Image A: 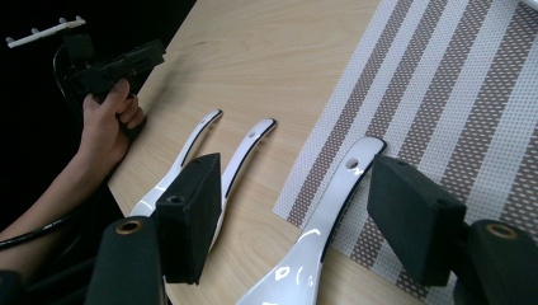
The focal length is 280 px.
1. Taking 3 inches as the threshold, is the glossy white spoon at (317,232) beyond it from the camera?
Yes.
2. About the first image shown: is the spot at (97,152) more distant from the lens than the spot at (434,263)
Yes.
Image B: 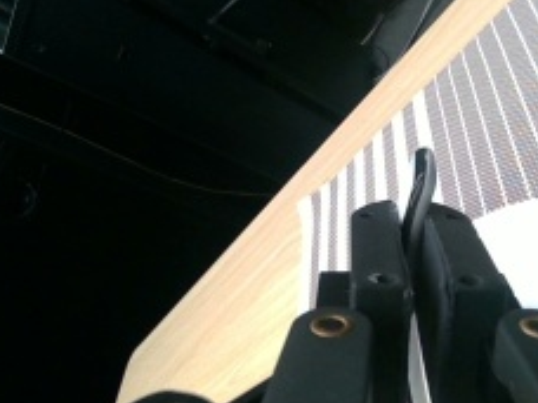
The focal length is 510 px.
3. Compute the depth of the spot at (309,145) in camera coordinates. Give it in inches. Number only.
65.6
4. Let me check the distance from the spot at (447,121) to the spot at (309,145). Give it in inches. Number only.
54.0
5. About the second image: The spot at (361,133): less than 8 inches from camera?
No.
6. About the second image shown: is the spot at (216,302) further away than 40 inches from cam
No.
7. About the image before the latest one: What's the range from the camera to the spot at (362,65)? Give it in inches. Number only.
7.1
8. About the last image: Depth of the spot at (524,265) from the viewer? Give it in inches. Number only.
7.5
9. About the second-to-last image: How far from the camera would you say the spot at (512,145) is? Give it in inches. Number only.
4.2
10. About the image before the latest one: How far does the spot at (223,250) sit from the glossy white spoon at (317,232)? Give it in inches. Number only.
3.2
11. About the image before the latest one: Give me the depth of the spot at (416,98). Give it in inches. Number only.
5.7
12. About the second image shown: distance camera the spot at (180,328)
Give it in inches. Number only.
25.1
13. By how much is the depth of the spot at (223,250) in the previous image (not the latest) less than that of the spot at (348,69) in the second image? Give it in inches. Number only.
62.5
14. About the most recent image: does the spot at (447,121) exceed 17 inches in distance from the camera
No.
